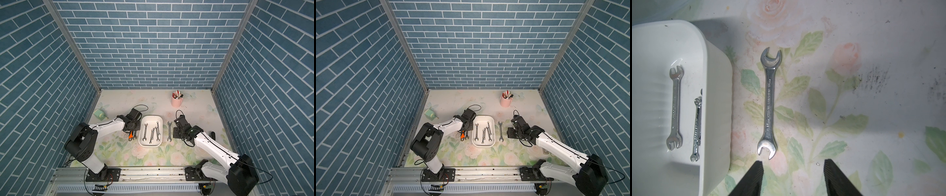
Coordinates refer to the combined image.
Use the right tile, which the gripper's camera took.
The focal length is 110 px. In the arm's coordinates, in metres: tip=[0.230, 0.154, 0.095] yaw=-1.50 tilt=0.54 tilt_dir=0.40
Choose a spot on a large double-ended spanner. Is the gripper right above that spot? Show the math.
Large double-ended spanner: pixel (769, 101)
Going straight down, the gripper lands at: (800, 136)
Error right in the picture ≈ -0.051 m
Error up in the picture ≈ 0.053 m
Picture right, in the arm's axes = (cos(yaw), sin(yaw)) = (cos(-1.50), sin(-1.50)) = (0.071, -0.997)
Picture up, in the arm's axes = (-sin(yaw), cos(yaw)) = (0.997, 0.071)
Move = error right × picture right + error up × picture up = -0.051 × (0.071, -0.997) + 0.053 × (0.997, 0.071) = (0.049, 0.055) m
Target = tip + move = (0.230, 0.154) + (0.049, 0.055) = (0.279, 0.209) m
Length of the move = √(0.049² + 0.055²) = 0.074 m
Lined up (within 0.02 m)? 0.074 ≥ 0.02, so no
